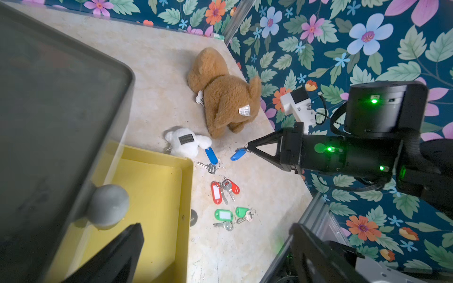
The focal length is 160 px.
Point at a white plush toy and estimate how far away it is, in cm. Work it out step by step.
Location: (184, 142)
Edges: (165, 139), (209, 146)
Span in the image = sqrt((209 - 165)^2 + (146 - 139)^2) = 45 px
Real span: about 10.4 cm
Distance = focal length * real span / span in the image = 160 * 10.4 / 45 = 37.0 cm
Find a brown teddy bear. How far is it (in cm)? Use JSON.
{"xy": [228, 93], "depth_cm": 37.1}
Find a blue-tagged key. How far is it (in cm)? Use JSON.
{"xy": [210, 152], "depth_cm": 41.6}
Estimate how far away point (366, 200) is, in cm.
53.4
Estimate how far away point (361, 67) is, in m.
0.45
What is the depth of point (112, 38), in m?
0.40
